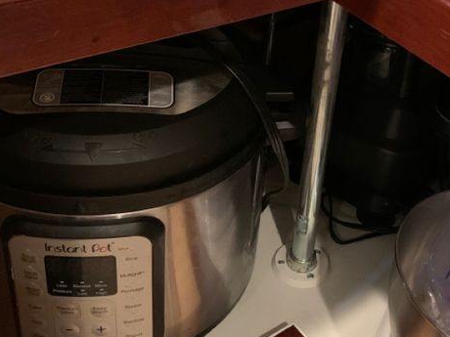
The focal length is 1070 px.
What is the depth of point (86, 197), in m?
0.87
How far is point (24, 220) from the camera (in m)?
0.87
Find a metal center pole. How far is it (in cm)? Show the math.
Location: (318, 135)
Endpoints: (298, 272), (336, 4)
Size in the image = √((336 − 298)² + (272 − 4)²) = 271 px
Physical size ≈ 25.3 cm
Distance from the camera = focal length × physical size ÷ size in the image = 1070 × 25.3 ÷ 271 = 99.9 cm
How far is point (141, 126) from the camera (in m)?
0.88
